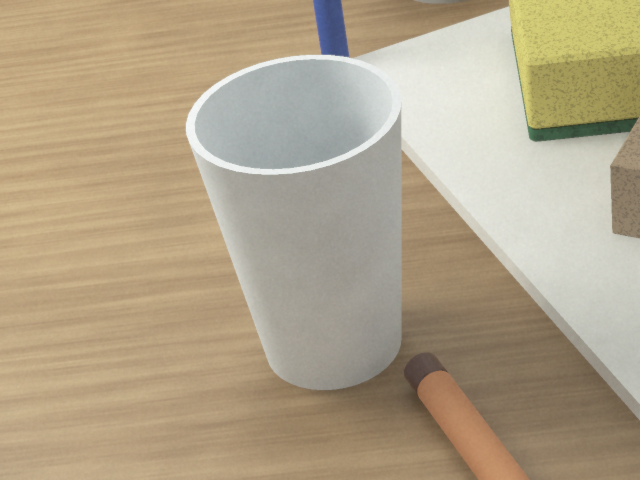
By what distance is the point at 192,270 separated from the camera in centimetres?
64.8

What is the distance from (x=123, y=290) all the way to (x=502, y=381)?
0.546 feet

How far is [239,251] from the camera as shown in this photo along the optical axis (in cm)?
54.6

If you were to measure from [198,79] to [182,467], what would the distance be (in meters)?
0.266

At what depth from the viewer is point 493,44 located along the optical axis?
74.3 centimetres

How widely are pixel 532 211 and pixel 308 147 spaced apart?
107 millimetres

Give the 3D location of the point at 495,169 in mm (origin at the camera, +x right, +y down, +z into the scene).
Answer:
(74, -30, 662)

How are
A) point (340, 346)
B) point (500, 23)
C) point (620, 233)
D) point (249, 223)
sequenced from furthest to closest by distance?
point (500, 23) > point (620, 233) > point (340, 346) > point (249, 223)

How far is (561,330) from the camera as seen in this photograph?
58.7cm

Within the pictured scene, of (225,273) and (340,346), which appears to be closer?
(340,346)

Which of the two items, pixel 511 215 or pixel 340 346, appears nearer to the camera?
pixel 340 346

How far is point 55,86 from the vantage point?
78.4 centimetres

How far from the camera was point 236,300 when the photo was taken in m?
0.628

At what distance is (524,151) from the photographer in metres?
0.670

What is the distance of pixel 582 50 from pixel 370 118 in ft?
0.428

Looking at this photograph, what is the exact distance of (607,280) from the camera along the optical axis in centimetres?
59.5

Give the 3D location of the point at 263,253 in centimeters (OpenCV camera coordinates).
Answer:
(-1.9, 0.5, 53.7)
